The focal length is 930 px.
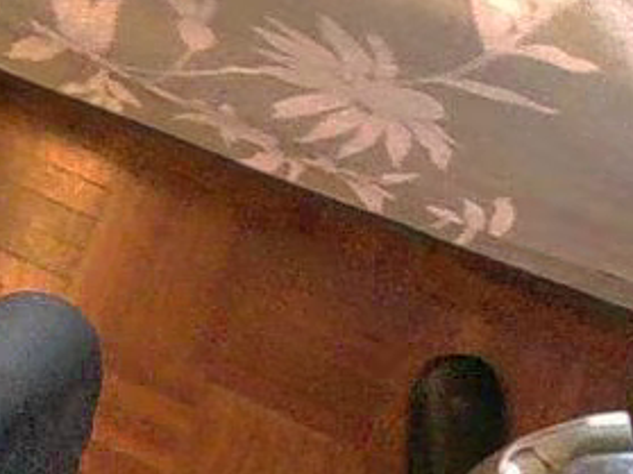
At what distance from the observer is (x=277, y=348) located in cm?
67.8

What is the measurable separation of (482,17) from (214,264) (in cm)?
43.6

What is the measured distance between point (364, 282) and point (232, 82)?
1.028ft

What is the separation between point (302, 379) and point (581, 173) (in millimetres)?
382

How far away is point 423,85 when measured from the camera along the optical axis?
0.32 meters

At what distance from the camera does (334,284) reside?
2.228ft

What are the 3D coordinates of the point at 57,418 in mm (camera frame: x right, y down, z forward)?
(-25, 17, 85)

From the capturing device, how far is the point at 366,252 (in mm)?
679

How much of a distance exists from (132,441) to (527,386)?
29.9 cm

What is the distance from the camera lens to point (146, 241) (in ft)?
2.26

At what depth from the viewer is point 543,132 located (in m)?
0.32

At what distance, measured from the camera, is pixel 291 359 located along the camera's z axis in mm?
677

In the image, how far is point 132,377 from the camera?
0.68 m

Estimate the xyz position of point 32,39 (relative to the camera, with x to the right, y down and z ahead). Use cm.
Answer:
(-12.9, -8.9, 41.6)

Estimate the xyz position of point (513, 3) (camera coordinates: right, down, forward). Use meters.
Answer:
(0.057, -0.068, 0.270)

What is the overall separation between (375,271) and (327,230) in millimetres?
47

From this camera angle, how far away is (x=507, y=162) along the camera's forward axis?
1.155 ft
